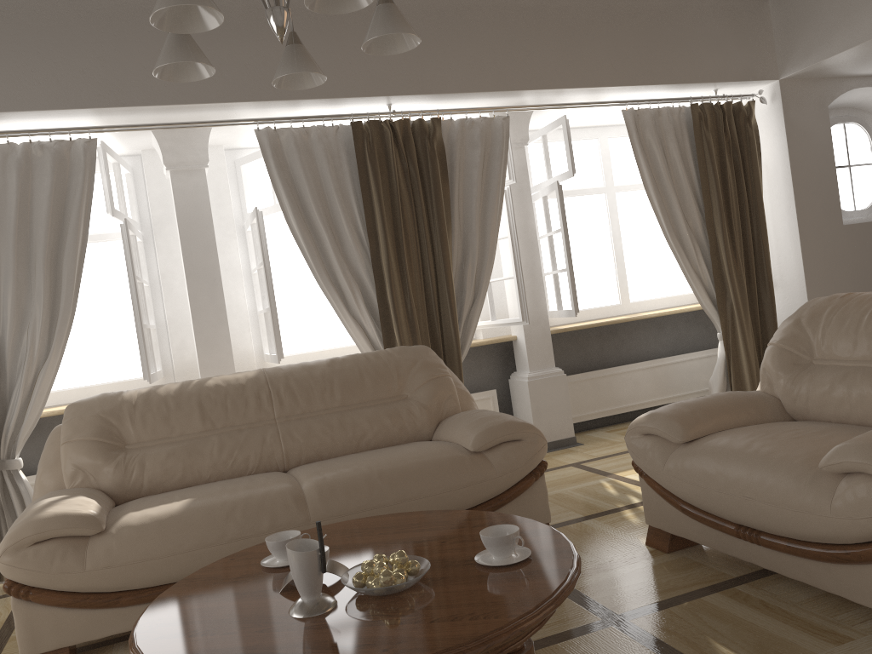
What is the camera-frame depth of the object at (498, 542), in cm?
197.7
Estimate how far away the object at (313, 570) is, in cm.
182.9
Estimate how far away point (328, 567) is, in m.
1.963
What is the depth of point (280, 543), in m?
2.197
